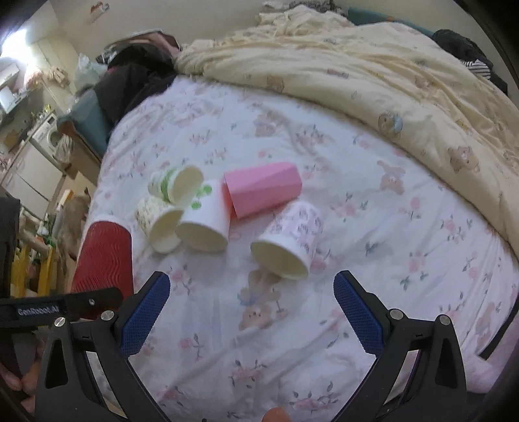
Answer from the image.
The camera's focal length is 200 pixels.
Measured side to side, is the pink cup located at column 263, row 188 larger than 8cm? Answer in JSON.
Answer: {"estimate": false}
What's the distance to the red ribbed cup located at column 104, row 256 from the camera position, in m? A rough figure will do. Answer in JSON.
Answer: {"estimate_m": 0.17}
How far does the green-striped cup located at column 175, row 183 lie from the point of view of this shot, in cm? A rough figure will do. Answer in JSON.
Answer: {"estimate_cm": 27}
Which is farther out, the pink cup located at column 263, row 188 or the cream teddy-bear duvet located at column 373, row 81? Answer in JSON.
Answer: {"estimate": "cream teddy-bear duvet"}
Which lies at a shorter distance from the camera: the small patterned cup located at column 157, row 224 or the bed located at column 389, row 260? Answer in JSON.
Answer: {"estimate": "bed"}
